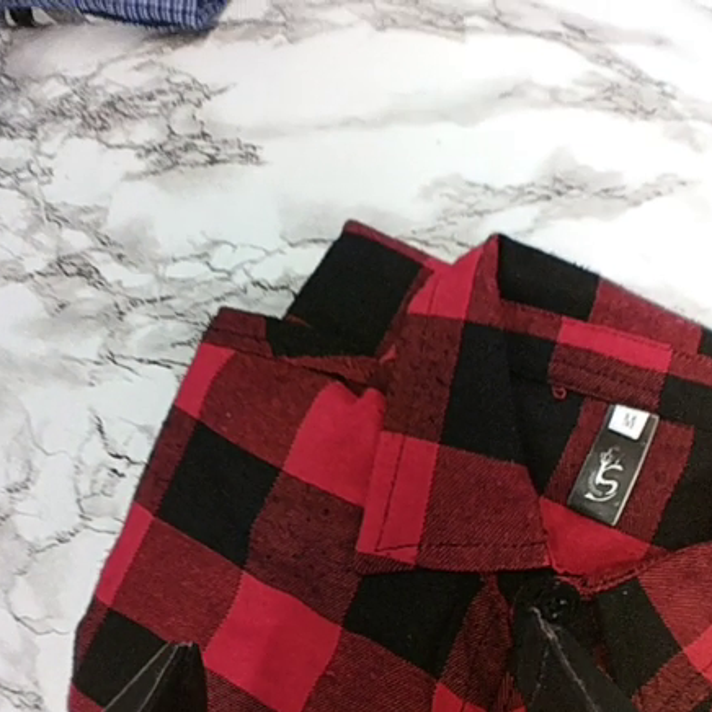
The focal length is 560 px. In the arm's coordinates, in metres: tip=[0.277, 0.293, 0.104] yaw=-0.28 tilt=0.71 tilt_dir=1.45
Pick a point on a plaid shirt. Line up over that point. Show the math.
Plaid shirt: at (327, 557)
Where the gripper would land: (378, 616)
Offset right in the image ≈ -0.015 m
Offset up in the image ≈ 0.017 m
Image right, in the arm's axes = (cos(yaw), sin(yaw)) = (cos(-0.28), sin(-0.28)) = (0.961, -0.276)
Image up, in the arm's axes = (-sin(yaw), cos(yaw)) = (0.276, 0.961)
Move = offset right * image right + offset up * image up = -0.015 * (0.961, -0.276) + 0.017 * (0.276, 0.961) = (-0.010, 0.020) m
New position = tip + move = (0.277, 0.293) + (-0.010, 0.020) = (0.267, 0.313) m
Distance to move = sqrt((-0.010)^2 + 0.020^2) = 0.022 m
Lined up before the move (within 0.02 m)? 0.022 >= 0.02, so no
